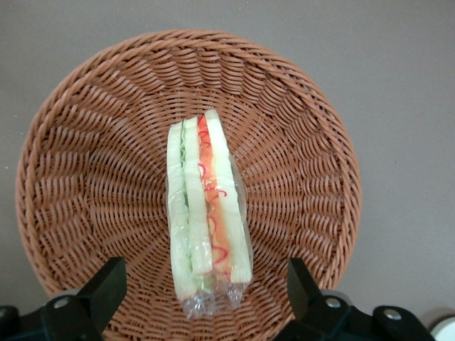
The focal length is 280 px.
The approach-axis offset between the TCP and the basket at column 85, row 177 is 4.6 inches.
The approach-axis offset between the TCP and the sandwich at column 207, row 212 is 0.9 inches.
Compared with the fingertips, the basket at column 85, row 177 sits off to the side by 5.1 inches to the left.
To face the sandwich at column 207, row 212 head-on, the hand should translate 0.1 inches to the left and 0.9 inches up.
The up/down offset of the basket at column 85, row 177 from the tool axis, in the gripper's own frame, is 1.2 inches up.
